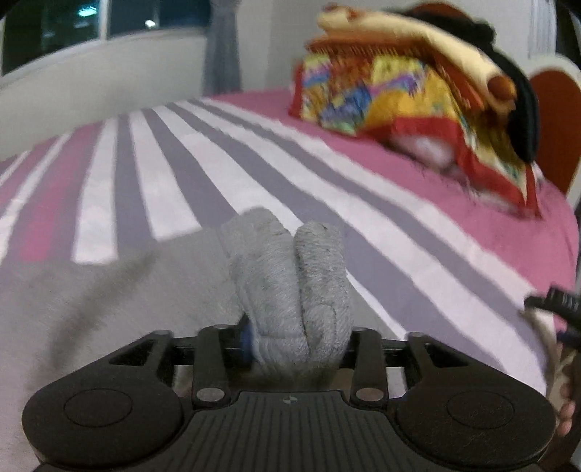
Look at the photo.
Calculate the distance from the grey fleece pants at (286,286) to point (416,279). 0.154 m
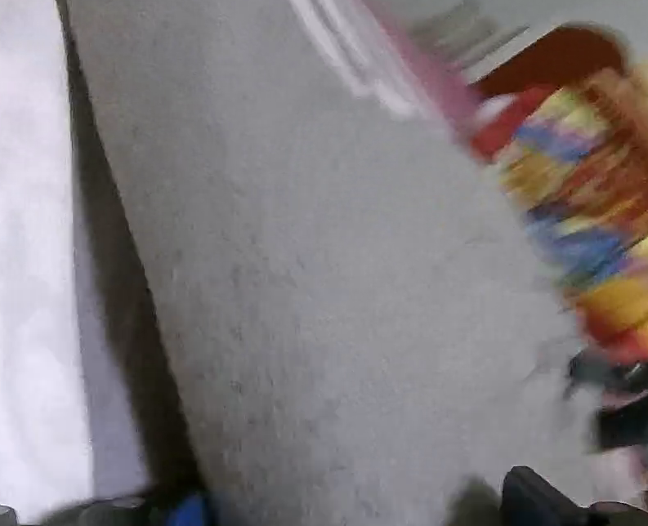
Calculate the distance from point (599,120) to point (80,53). 0.861 m
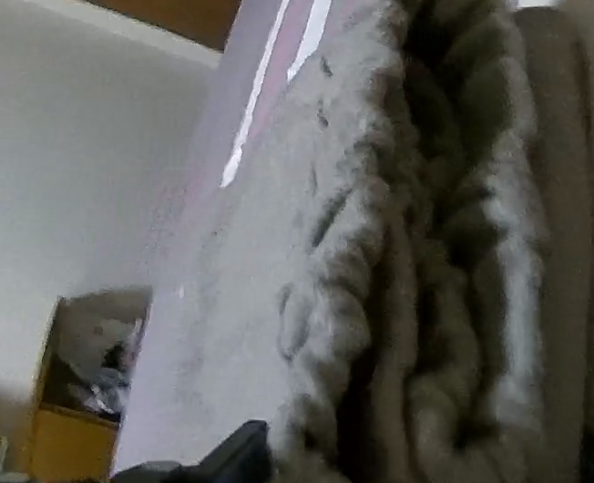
Calculate the distance from point (43,208) to the yellow box at (80,419). 0.789 m
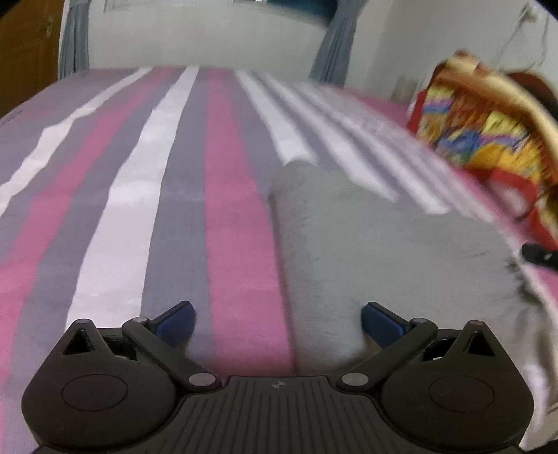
Calculate the distance from the striped bedsheet at (140,196) to the striped bed at (181,196). 0.040 m
